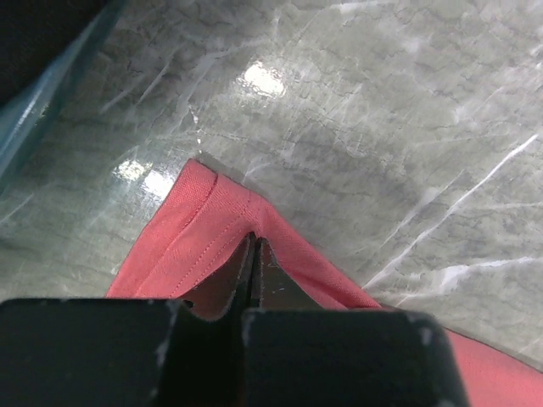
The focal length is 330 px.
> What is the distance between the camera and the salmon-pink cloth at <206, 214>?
About 14.8 centimetres
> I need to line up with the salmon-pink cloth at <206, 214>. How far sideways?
Left 2.2 centimetres
